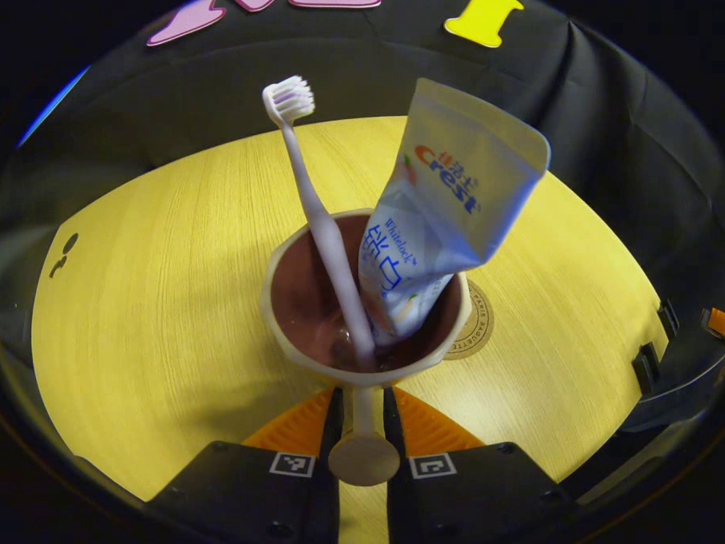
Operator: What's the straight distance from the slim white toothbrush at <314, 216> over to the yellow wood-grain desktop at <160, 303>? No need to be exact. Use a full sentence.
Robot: The Euclidean distance from the slim white toothbrush at <314, 216> to the yellow wood-grain desktop at <160, 303> measures 224 millimetres.
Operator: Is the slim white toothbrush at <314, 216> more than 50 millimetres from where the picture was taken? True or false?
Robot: true
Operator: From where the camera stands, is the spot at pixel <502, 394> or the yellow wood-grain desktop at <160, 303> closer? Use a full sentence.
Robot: The nearer to the camera, of the spot at pixel <502, 394> and the yellow wood-grain desktop at <160, 303>, is the spot at pixel <502, 394>.
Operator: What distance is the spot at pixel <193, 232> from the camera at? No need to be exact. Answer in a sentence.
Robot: The distance from the camera to the spot at pixel <193, 232> comes out to 257 millimetres.
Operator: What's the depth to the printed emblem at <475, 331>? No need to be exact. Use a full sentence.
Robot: Relative to the camera, the printed emblem at <475, 331> sits at a depth of 209 millimetres.
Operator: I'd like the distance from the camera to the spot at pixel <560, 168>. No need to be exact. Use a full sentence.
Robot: The range from the camera to the spot at pixel <560, 168> is 601 millimetres.
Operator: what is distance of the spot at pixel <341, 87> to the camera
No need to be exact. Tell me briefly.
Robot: The spot at pixel <341, 87> sits 360 millimetres from the camera.
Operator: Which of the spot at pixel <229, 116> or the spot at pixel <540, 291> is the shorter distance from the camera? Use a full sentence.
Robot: For the spot at pixel <229, 116> versus the spot at pixel <540, 291>, closer to the camera is the spot at pixel <540, 291>.
